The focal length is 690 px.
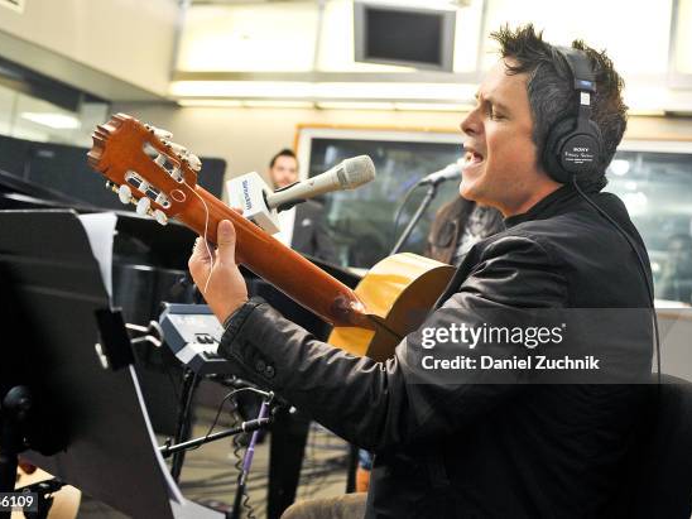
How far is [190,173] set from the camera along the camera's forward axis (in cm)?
121

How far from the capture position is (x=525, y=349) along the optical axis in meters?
0.97

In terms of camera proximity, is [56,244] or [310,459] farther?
[310,459]

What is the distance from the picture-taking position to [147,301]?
2.69 metres

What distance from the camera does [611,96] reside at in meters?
1.22

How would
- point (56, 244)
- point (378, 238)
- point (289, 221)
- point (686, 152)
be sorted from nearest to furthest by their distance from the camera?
point (56, 244) < point (289, 221) < point (686, 152) < point (378, 238)

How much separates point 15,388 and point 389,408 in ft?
1.77

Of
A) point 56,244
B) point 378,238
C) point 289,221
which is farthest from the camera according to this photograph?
point 378,238

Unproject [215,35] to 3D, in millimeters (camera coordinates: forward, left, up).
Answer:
(6399, 1216, 2079)

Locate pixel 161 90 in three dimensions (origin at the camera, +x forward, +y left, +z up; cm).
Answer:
(641, 173, 158)

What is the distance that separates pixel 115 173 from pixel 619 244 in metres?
0.80

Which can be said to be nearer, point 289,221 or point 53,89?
point 289,221

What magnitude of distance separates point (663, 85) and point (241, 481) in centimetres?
424

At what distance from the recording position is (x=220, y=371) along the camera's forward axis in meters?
1.32

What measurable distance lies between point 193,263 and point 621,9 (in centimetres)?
482

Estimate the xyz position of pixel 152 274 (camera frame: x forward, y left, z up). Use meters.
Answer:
(2.69, 0.76, -0.06)

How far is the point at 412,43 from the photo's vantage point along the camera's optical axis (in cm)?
498

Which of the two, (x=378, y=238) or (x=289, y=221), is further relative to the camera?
(x=378, y=238)

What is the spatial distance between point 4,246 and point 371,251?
4.74 meters

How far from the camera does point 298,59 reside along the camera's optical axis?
6054 mm

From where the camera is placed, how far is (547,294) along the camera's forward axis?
97 cm

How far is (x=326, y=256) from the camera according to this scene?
4.44 m

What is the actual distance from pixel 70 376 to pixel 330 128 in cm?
506
